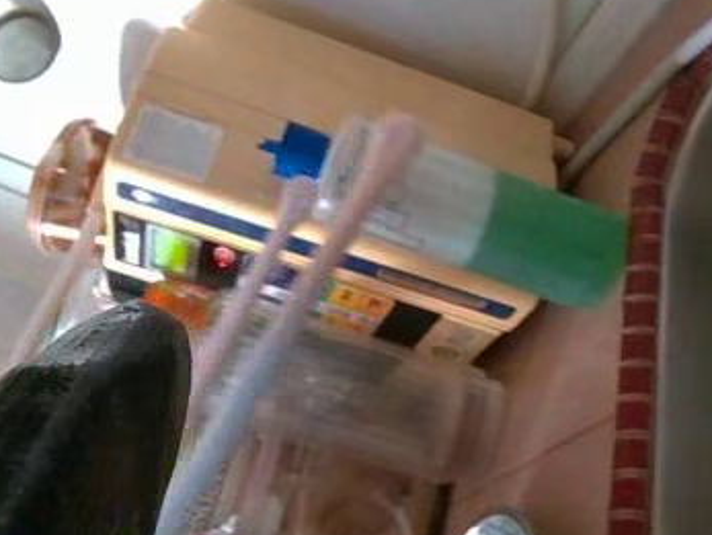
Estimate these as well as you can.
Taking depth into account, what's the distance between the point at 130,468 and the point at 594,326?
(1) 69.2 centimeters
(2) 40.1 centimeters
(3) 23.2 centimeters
(2) 40.1 centimeters
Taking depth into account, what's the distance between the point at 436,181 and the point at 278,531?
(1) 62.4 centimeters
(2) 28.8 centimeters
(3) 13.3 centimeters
(2) 28.8 centimeters
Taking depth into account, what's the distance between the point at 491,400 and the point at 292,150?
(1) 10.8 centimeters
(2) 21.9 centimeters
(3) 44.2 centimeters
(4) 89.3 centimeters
(2) 21.9 centimeters
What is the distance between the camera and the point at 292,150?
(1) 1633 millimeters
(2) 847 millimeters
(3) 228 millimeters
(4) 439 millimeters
(4) 439 millimeters
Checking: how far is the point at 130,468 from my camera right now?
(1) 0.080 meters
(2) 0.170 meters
(1) 0.080 meters
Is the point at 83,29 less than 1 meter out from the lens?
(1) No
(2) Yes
(2) Yes
